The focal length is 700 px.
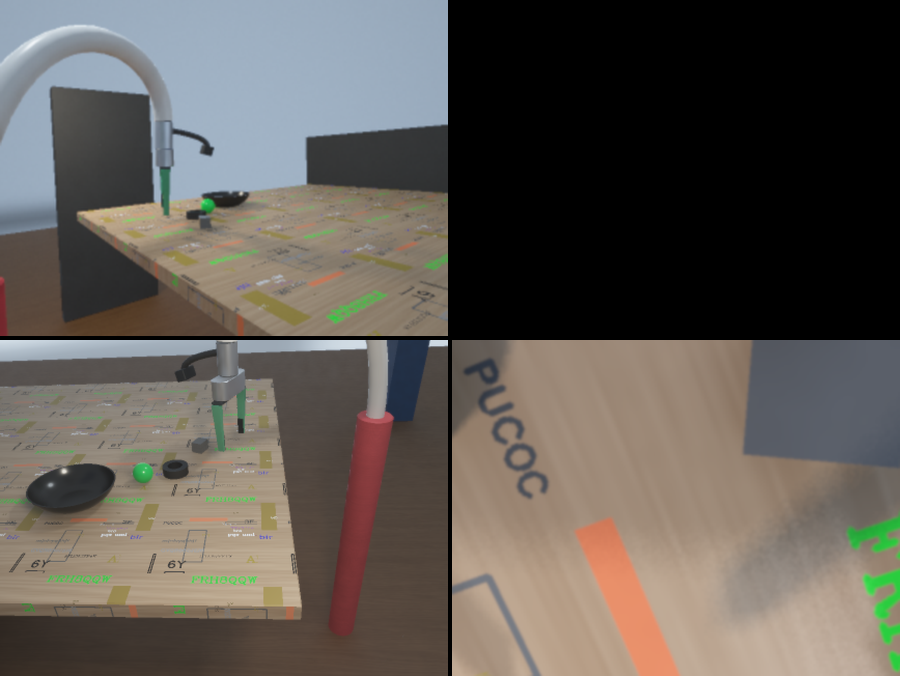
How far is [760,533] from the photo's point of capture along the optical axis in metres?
0.175

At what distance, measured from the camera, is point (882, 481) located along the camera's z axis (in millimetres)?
168

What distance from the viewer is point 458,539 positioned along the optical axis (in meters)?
0.186

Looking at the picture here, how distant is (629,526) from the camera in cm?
17.9

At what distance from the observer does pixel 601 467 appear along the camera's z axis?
6.97 inches

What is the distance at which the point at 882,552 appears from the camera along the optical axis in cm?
17.2

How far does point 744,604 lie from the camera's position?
18.0 centimetres
